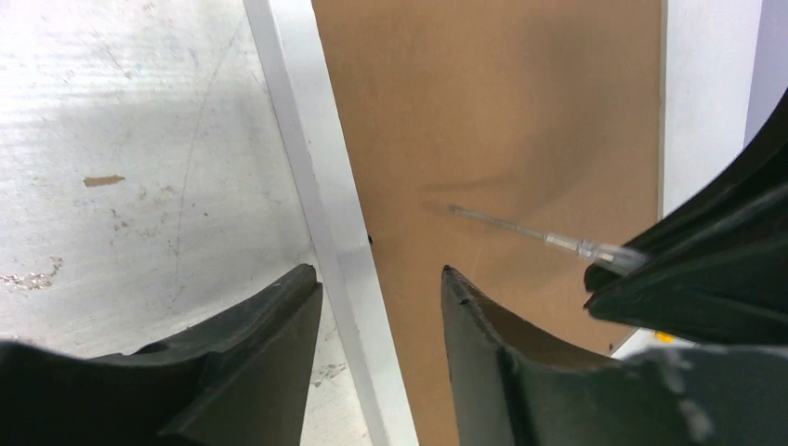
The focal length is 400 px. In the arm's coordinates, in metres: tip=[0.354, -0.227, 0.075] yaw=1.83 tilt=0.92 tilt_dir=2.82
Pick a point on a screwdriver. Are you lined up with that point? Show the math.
Screwdriver: pixel (619, 259)
Going straight down, the gripper lands at: (321, 251)
Error right in the image ≈ 0.113 m
Error up in the image ≈ -0.003 m
Image right, in the arm's axes = (cos(yaw), sin(yaw)) = (cos(1.83), sin(1.83)) = (-0.256, 0.967)
Image up, in the arm's axes = (-sin(yaw), cos(yaw)) = (-0.967, -0.256)
Move = error right × image right + error up × image up = 0.113 × (-0.256, 0.967) + (-0.003) × (-0.967, -0.256) = (-0.026, 0.110) m
Goal = tip + move = (0.354, -0.227) + (-0.026, 0.110) = (0.328, -0.117) m
Distance to move = √((-0.026)² + 0.110²) = 0.113 m
Lined up (within 0.02 m)? 0.113 ≥ 0.02, so no
